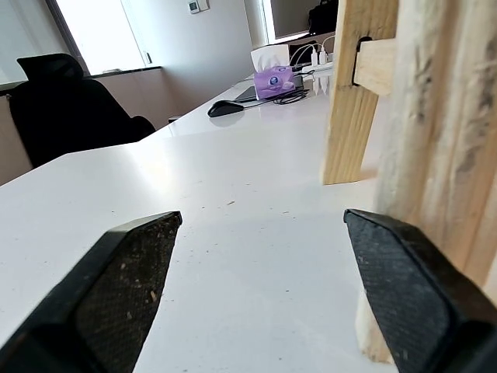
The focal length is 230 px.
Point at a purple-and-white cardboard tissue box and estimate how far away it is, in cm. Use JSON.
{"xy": [273, 81], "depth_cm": 68.9}
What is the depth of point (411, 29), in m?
0.06
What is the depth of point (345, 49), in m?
0.17
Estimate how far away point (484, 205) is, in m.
0.07
